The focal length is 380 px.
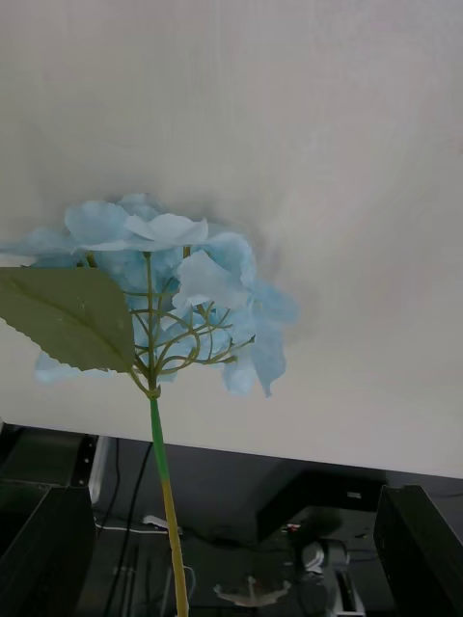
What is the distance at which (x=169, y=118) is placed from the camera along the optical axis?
0.186 metres

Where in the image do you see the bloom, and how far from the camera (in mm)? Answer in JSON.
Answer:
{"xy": [169, 285], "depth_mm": 237}

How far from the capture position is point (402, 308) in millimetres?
274

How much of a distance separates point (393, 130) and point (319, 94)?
4.3 cm

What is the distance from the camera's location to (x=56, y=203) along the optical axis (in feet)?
0.706

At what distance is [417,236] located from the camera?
0.767 ft

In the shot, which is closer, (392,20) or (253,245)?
(392,20)

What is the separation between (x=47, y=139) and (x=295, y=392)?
0.268m

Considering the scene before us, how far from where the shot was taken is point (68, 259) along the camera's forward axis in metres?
0.227

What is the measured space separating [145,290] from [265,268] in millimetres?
79

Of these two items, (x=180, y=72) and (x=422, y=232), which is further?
(x=422, y=232)

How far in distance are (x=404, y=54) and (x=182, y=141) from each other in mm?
110

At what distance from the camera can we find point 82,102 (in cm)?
18.0

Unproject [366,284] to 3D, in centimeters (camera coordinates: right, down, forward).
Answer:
(9.5, -1.7, 25.8)

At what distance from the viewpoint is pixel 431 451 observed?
0.422 m

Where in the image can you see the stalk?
[167,501]

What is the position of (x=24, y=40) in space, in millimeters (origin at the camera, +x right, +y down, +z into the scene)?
(-88, -118, 164)

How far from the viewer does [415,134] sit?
0.193m

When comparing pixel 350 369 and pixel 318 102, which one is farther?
pixel 350 369
